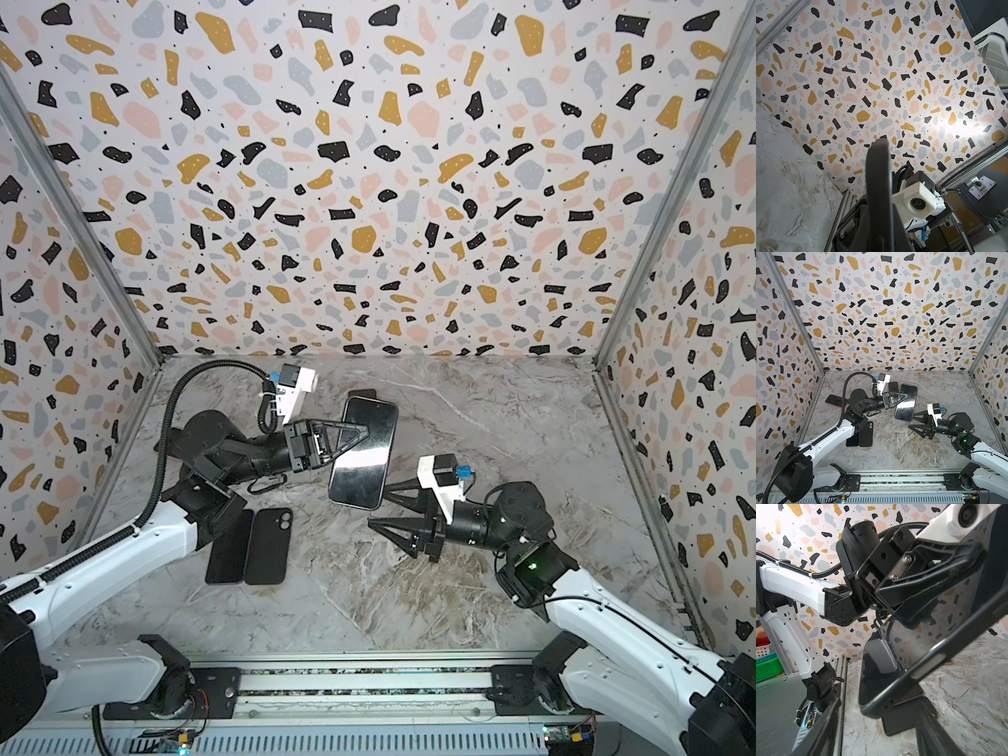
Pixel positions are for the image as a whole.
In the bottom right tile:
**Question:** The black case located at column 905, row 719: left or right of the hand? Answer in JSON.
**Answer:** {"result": "right"}

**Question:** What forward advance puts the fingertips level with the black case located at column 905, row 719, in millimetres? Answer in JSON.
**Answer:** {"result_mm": 181}

